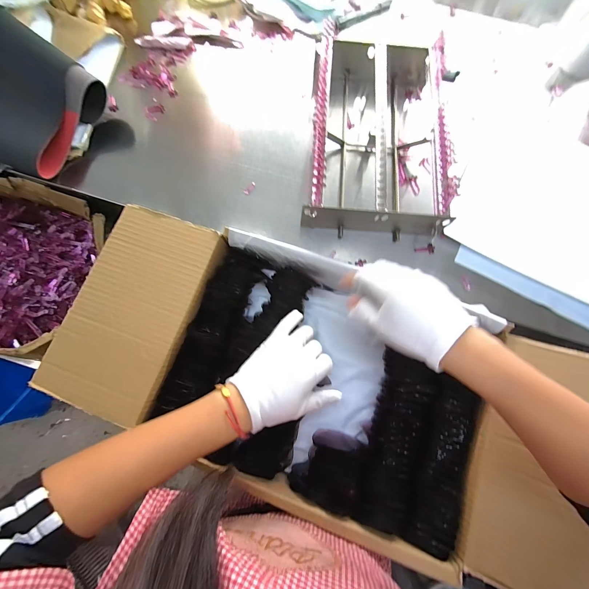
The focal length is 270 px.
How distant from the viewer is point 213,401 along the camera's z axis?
0.280 metres

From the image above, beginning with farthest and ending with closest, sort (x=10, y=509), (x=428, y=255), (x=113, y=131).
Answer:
1. (x=113, y=131)
2. (x=428, y=255)
3. (x=10, y=509)

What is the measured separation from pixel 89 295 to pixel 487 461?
0.544 metres

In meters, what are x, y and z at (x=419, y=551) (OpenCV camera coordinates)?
(0.141, 0.290, 0.304)

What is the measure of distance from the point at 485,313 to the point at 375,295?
0.634ft

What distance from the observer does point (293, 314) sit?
34.6cm

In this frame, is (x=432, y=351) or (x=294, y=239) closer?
(x=432, y=351)

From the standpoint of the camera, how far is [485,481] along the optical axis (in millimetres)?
316

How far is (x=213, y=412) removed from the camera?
0.895ft

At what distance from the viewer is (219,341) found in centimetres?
36.8

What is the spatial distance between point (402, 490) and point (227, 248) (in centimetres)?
39.3

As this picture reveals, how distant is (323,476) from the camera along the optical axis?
13.47 inches

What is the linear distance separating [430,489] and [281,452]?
0.188 m

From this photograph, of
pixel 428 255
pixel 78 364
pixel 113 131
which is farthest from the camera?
pixel 113 131

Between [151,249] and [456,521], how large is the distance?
51.2cm

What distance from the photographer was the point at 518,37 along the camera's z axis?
49.4cm

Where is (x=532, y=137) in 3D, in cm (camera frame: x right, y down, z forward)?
(50.5, -33.3, 57.4)

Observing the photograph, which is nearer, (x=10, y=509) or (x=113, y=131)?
(x=10, y=509)

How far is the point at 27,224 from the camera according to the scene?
1.556ft

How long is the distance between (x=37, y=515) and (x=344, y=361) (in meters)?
0.340

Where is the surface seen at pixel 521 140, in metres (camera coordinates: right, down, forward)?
(0.491, -0.333, 0.583)

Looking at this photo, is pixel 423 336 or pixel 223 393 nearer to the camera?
pixel 423 336

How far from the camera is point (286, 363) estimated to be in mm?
324
